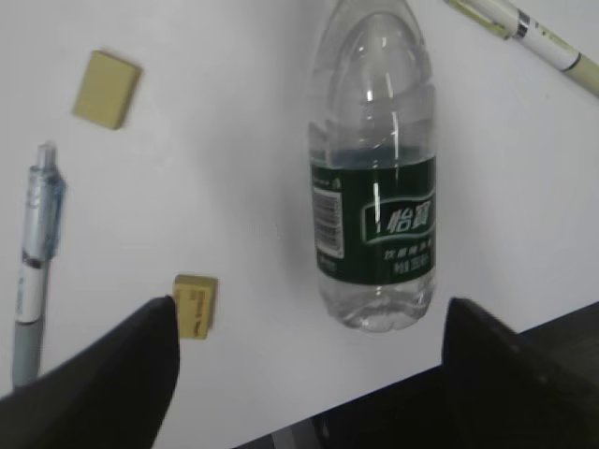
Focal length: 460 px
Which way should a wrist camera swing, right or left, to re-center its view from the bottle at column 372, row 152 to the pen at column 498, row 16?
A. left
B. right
B
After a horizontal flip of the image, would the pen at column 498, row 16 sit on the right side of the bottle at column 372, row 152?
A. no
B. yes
A
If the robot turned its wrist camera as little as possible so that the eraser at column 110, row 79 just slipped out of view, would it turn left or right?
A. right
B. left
A
